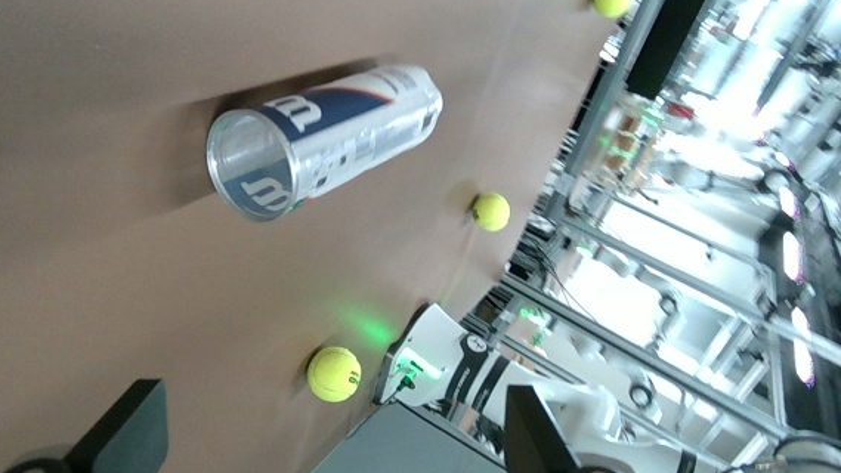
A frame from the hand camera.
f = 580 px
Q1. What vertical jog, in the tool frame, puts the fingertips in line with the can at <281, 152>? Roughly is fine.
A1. 74 mm up

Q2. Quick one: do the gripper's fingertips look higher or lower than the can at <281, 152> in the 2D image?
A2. lower

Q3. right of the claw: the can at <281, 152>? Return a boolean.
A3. false

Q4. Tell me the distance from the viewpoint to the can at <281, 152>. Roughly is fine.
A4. 361 mm

